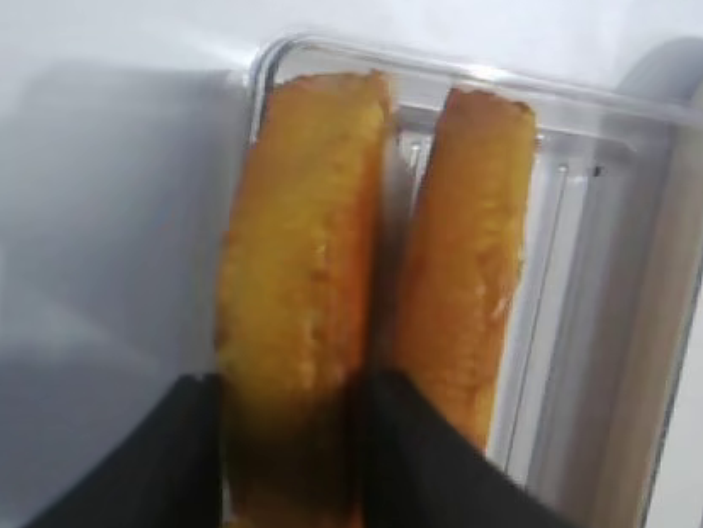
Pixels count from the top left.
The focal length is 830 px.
- Which sits closer to the camera, the surface at (542, 90) or the surface at (306, 401), in this frame?
= surface at (306, 401)
- How do the surface at (559, 53) and the surface at (360, 435) compare, which is closer to the camera?
= surface at (360, 435)
- whether the surface at (17, 75) is farther from the viewer than the surface at (253, 350)
True or false?
= True.
